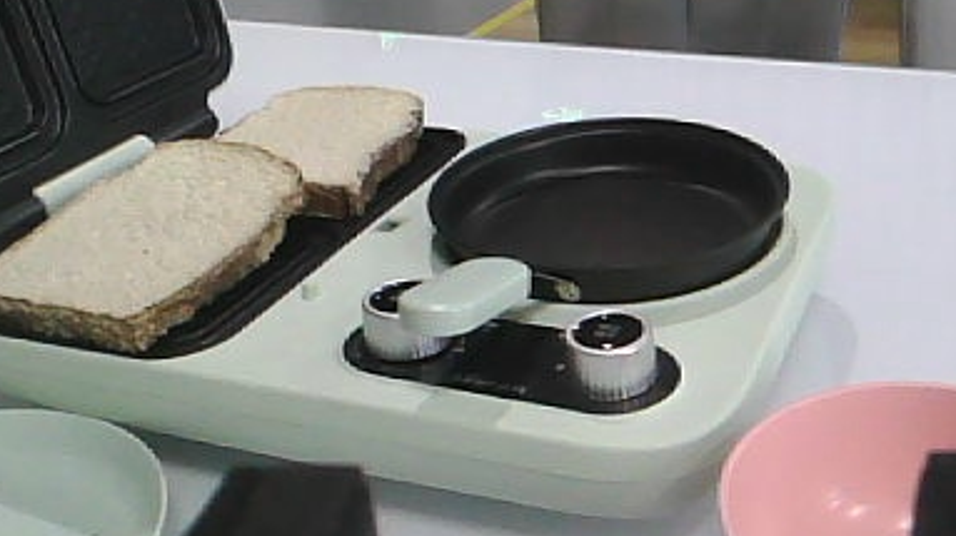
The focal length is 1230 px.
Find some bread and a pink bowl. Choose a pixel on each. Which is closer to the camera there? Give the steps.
Bread: pixel (163, 235), depth ≈ 53.5 cm
Pink bowl: pixel (817, 479), depth ≈ 42.0 cm
Compare the depths: 42.0 < 53.5
Closer to the camera: pink bowl
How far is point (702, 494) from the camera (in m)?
0.429
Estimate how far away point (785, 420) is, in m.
0.415
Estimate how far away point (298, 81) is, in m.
0.962
